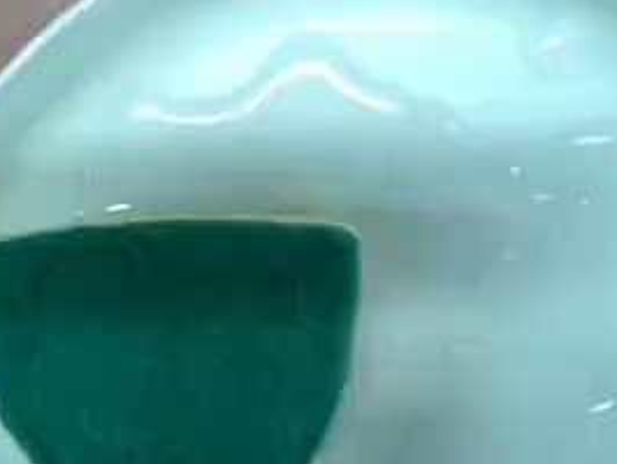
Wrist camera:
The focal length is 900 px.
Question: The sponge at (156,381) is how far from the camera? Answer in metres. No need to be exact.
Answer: Around 0.13 m

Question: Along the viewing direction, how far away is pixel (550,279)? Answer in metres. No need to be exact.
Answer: Around 0.17 m

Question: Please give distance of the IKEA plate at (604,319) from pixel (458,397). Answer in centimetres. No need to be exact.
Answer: Around 3 cm

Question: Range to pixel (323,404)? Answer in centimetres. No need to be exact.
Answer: Around 13 cm

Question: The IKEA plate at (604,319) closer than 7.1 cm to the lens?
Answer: No

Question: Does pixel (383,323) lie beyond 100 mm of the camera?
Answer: Yes

